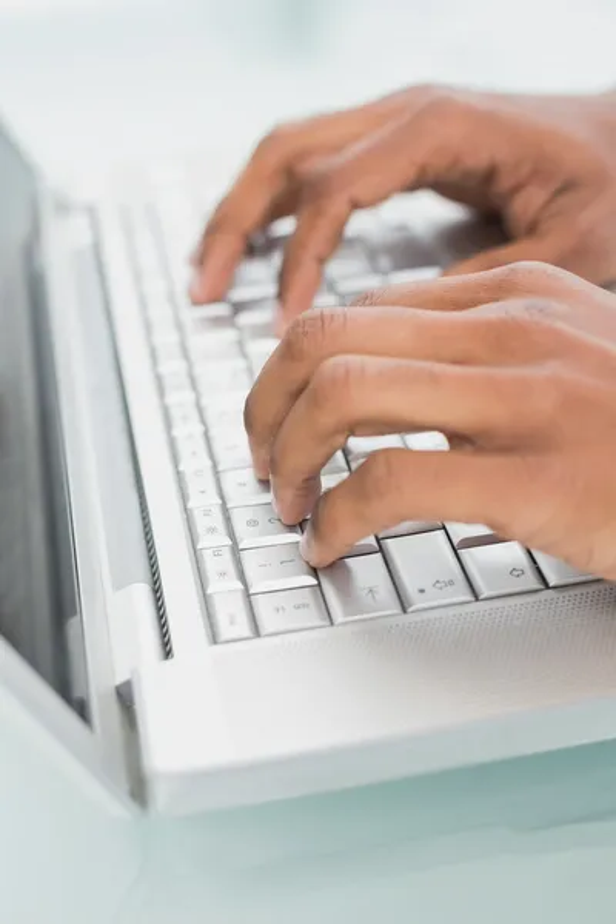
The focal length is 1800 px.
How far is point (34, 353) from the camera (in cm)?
64.4
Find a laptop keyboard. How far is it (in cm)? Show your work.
Location: (245, 507)
Edges: (156, 224), (390, 615)
Size in the image = √((390 - 156)² + (615 - 224)²) = 456 px
True size ≈ 14.0 cm
Distance from the camera = focal length × true size / size in the image = 1800 × 14.0 / 456 = 55.3 cm
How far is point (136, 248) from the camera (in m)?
0.717
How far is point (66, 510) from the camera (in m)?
0.552
